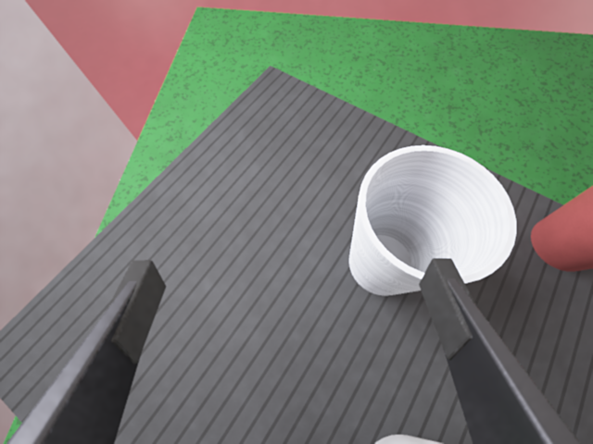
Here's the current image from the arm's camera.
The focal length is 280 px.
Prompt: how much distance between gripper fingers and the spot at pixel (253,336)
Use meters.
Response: About 0.118 meters.

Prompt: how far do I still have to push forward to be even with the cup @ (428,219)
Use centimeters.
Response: About 7.1 centimeters.

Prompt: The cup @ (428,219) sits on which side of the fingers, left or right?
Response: Right.

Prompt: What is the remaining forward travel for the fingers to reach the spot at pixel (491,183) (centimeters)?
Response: About 4.6 centimeters.

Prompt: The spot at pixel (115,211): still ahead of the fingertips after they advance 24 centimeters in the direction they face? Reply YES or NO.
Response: NO.

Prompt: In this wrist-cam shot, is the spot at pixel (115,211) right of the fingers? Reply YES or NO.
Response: NO.

